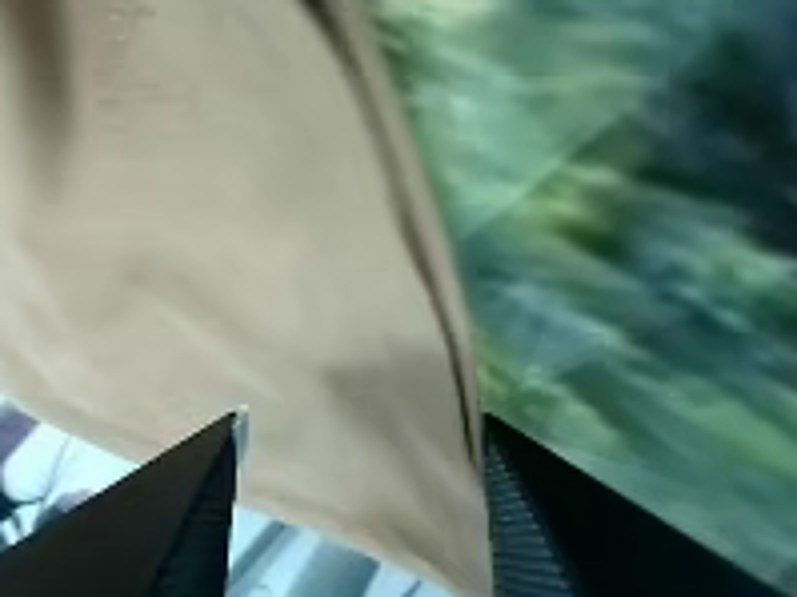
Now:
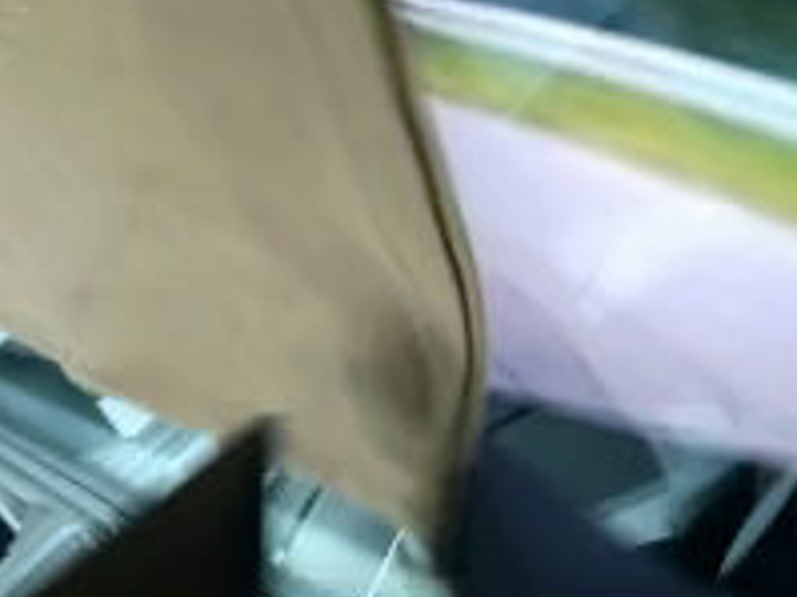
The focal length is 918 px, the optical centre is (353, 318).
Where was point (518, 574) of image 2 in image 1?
on the gripper
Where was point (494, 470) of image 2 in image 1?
on the gripper
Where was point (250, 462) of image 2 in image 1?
on the gripper
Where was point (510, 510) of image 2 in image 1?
on the gripper
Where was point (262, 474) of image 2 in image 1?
on the gripper
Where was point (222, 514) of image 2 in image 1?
on the gripper
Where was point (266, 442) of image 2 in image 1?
on the gripper
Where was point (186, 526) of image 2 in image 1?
on the gripper
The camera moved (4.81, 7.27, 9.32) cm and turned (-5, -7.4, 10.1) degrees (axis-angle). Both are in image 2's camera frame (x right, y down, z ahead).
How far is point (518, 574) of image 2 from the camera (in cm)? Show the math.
In image 1: it moves with the camera, so can't triangulate
Depth: about 13.6 cm
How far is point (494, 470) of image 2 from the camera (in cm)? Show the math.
In image 1: it moves with the camera, so can't triangulate
Depth: about 16.3 cm
